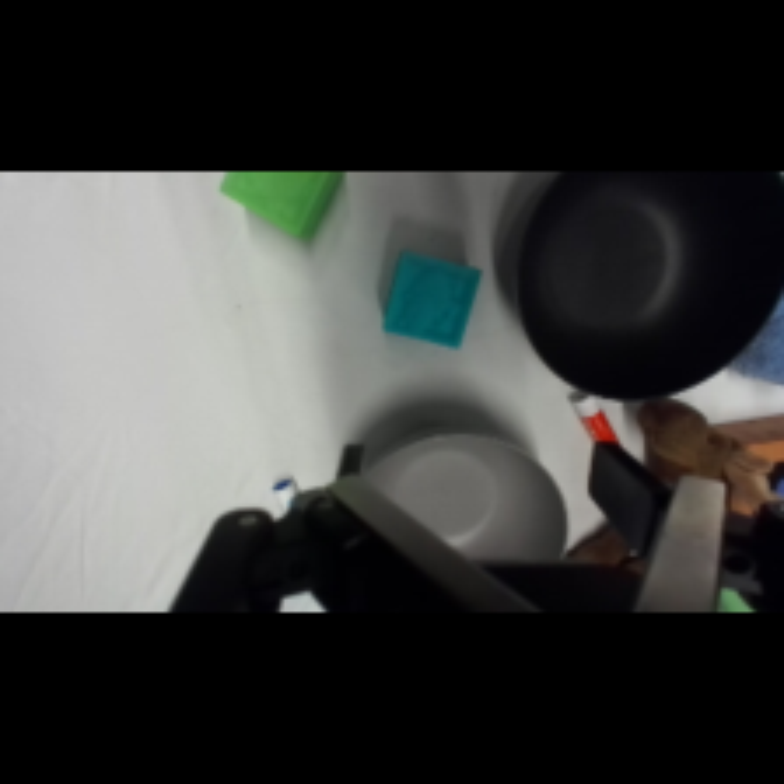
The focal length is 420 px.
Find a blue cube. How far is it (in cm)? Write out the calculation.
Position in the image: (432, 299)
Endpoints: (394, 291), (469, 310)
Span in pixels = √((469 − 394)² + (310 − 291)²) = 77 px
True span ≈ 5.3 cm
Distance from the camera = focal length × true span / span in pixels = 420 × 5.3 / 77 = 28.9 cm
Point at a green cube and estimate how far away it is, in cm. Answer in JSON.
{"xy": [295, 201], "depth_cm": 27.1}
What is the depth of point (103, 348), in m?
0.346
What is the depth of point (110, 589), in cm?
41.0
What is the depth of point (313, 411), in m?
0.362
